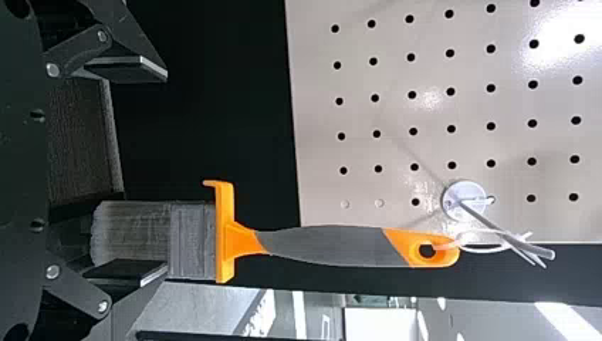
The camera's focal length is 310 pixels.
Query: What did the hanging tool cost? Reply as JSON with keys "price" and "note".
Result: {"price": null, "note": "can't tell the price from the photo"}
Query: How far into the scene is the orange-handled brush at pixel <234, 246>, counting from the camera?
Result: about 19.2 cm
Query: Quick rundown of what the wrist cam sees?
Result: A flat paintbrush with a grey and orange handle hangs by a white loop from a hook on a light pegboard. Black gripper jaws come in from the left, around the bristle end. The area around the board is mostly dark, with some bright reflections along the bottom.
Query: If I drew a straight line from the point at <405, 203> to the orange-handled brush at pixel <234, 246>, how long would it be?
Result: about 15.1 cm
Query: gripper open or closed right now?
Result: It's open, with the jaws spread apart.
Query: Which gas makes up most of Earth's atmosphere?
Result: Nitrogen makes up most of it, at about 78%.
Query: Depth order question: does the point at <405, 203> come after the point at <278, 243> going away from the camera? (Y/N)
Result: Y
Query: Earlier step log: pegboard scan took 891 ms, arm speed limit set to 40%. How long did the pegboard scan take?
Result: The pegboard scan took 891 ms.
